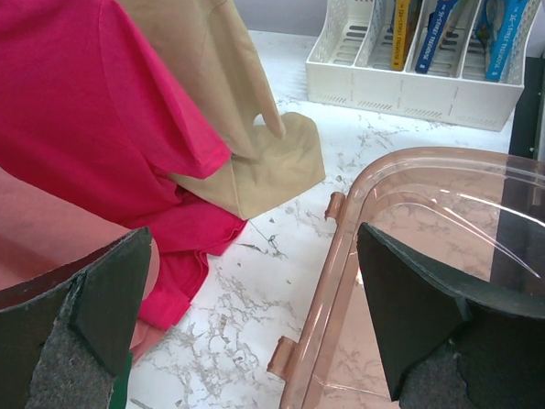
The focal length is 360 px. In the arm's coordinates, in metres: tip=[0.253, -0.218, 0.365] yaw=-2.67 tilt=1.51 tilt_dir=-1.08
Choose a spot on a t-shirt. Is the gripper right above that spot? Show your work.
T-shirt: at (71, 102)
Spot straight below the gripper: (314, 355)
Error right in the image ≈ -0.178 m
Error up in the image ≈ 0.177 m
Image right, in the arm's axes = (cos(yaw), sin(yaw)) = (cos(-2.67), sin(-2.67)) = (-0.891, -0.454)
Image up, in the arm's axes = (-sin(yaw), cos(yaw)) = (0.454, -0.891)
Move = error right × image right + error up × image up = -0.178 × (-0.891, -0.454) + 0.177 × (0.454, -0.891) = (0.239, -0.077) m
Target = tip + move = (0.253, -0.218) + (0.239, -0.077) = (0.492, -0.295) m
Length of the move = √(0.239² + (-0.077)²) = 0.251 m
Lined up (within 0.02 m)? 0.251 ≥ 0.02, so no
